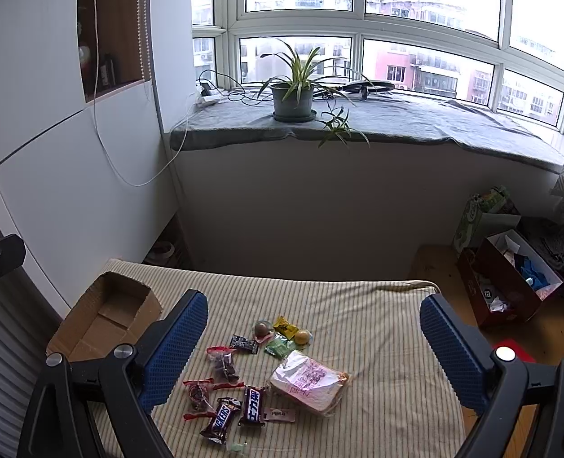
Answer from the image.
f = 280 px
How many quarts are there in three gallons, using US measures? There are 12 quarts in three US gallons.
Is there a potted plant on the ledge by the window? Yes, a potted plant is sitting on the window ledge.
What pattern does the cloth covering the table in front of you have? Thin stripes
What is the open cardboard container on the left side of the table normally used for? Holding or packing things
Give me the range from the camera to the striped table located at x=377, y=306. [cm] 51.9
the depth at point x=460, y=177, in cm? 79.1
From where this photo was taken, how far away is point x=275, y=402, in cm? 38.6
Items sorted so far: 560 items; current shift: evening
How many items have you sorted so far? You report 560 items sorted so far.
